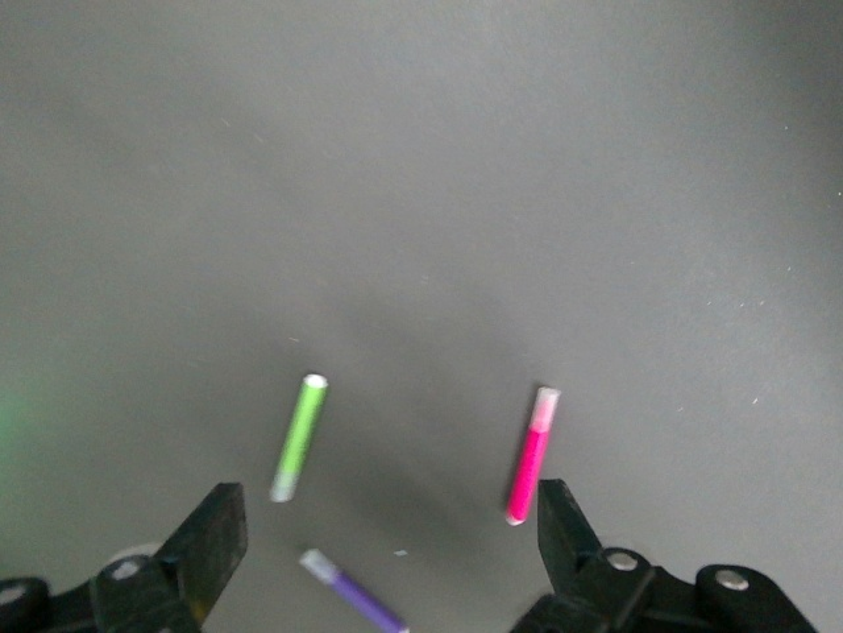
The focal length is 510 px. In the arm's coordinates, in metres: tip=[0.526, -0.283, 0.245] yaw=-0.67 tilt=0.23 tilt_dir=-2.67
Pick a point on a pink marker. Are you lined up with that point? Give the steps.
Pink marker: pixel (524, 482)
Spot straight below the gripper: (442, 308)
Gap right in the image: about 0.070 m
Gap up in the image: about -0.155 m
Image right, in the arm's axes = (cos(yaw), sin(yaw)) = (cos(-0.67), sin(-0.67)) = (0.784, -0.621)
Image up, in the arm's axes = (-sin(yaw), cos(yaw)) = (0.621, 0.784)
Move = gap right * image right + gap up * image up = 0.070 * (0.784, -0.621) + (-0.155) * (0.621, 0.784) = (-0.041, -0.165) m
Target = tip + move = (0.526, -0.283) + (-0.041, -0.165) = (0.485, -0.448) m
Distance to move = sqrt((-0.041)^2 + (-0.165)^2) = 0.170 m
Lined up (within 0.02 m)? 0.170 >= 0.02, so no
